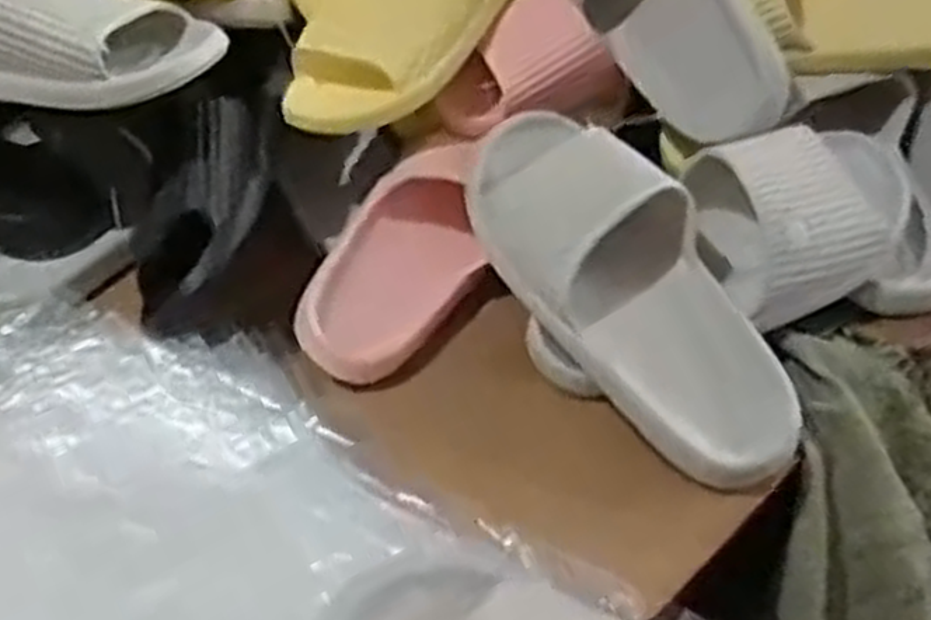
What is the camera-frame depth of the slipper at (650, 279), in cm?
63.3
